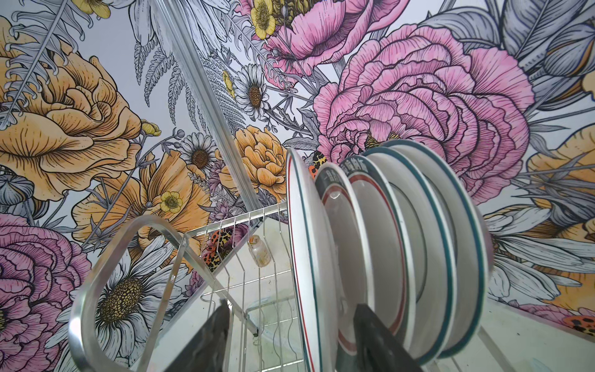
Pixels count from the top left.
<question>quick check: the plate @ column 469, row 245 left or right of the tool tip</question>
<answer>right</answer>
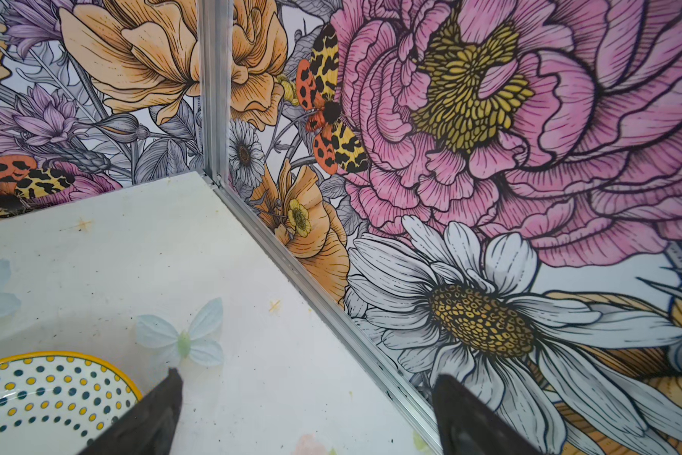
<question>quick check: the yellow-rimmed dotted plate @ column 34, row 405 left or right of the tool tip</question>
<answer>left</answer>
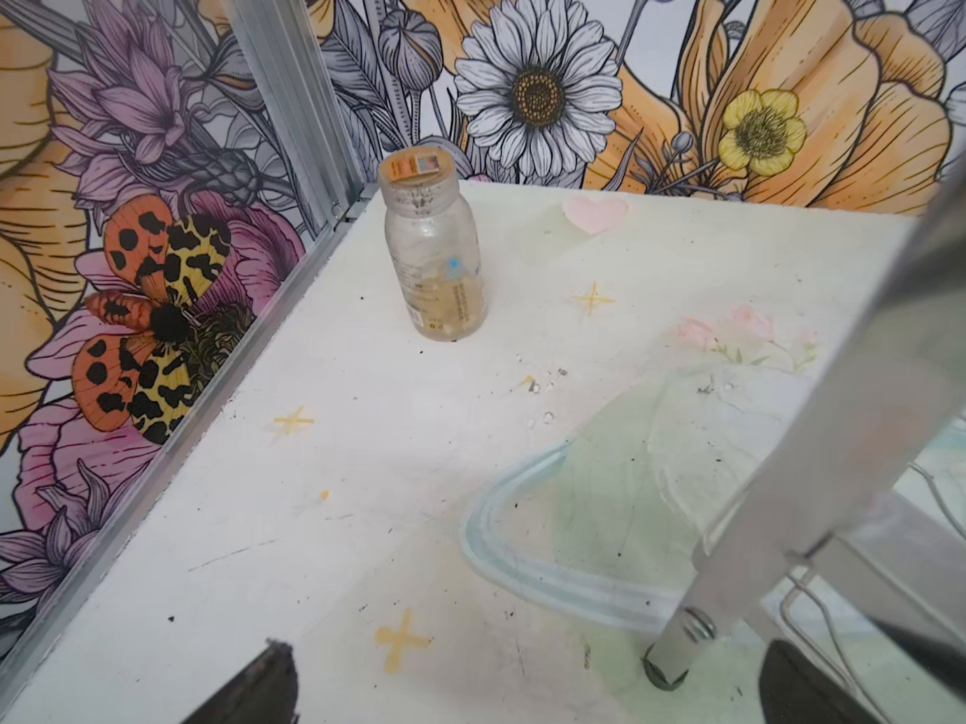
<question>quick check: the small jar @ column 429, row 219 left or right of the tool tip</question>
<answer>left</answer>
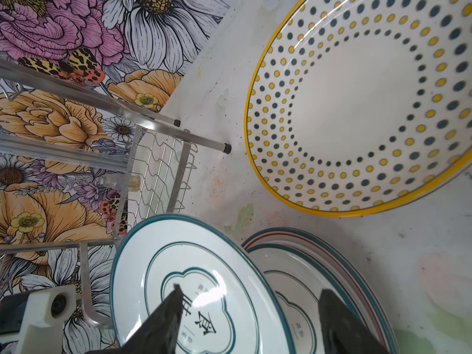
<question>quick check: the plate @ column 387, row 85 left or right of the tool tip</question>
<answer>right</answer>
